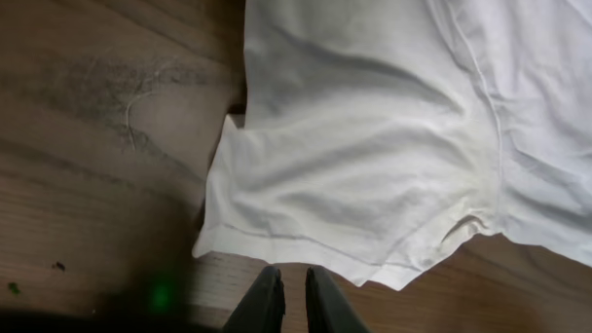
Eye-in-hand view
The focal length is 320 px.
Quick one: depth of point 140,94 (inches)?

roughly 5.8 inches

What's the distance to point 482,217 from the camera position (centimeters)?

roughly 21.8 centimeters

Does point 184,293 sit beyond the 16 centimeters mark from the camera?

yes

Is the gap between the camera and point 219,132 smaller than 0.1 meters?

no

